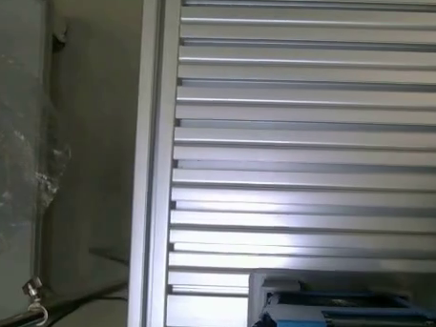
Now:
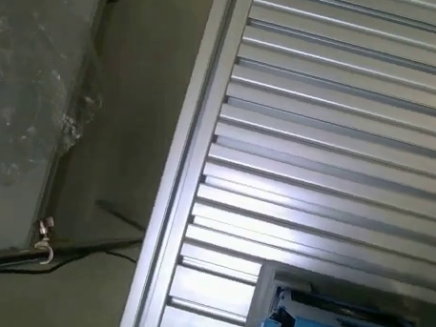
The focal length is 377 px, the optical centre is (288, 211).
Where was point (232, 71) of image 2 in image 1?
[176, 94]
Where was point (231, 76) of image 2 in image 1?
[177, 99]
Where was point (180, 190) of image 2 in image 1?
[153, 220]
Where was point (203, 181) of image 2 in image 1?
[174, 207]
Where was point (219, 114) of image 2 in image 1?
[174, 139]
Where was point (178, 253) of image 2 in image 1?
[166, 282]
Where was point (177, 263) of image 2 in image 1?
[168, 293]
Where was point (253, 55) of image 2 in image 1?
[194, 73]
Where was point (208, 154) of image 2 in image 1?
[172, 180]
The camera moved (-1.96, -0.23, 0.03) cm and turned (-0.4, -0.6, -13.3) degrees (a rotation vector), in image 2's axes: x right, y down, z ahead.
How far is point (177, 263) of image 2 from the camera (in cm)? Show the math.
Same point in image 1: (168, 293)
Lens distortion: small
Corrected for the turn = (168, 293) rotated by (0.4, 0.6, 13.3) degrees = (157, 261)
Parallax in x = 157 − 177 = -20 px
Pixels from centre = 157 − 288 = -131 px
Depth = (focal length × move right − pixels from centre × move ahead) / parallax = (377 × (-1.96) − (-131) × 0.03) / (-20) = (-738.92 − (-3.93)) / (-20) = -734.99 / (-20) = 36.7 cm
